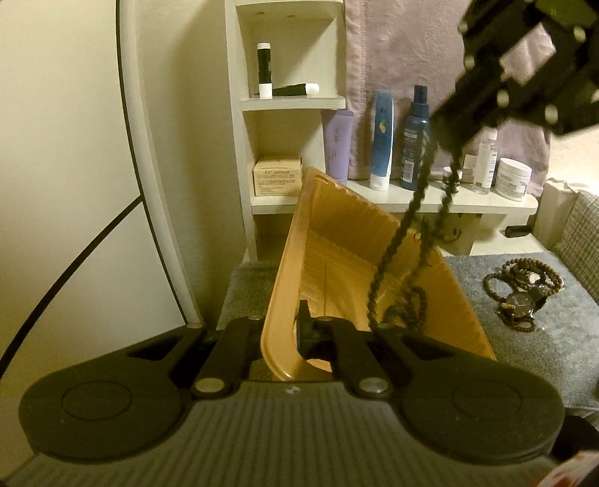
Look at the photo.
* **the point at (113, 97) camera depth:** 27.6 centimetres.
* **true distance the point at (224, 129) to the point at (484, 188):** 41.7 centimetres.
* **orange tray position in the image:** (337, 239)
